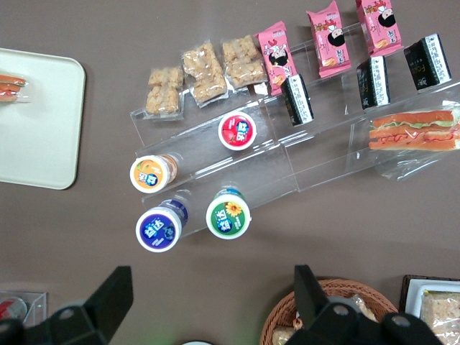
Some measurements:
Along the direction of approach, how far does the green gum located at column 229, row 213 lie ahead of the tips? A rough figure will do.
The green gum located at column 229, row 213: 19 centimetres.
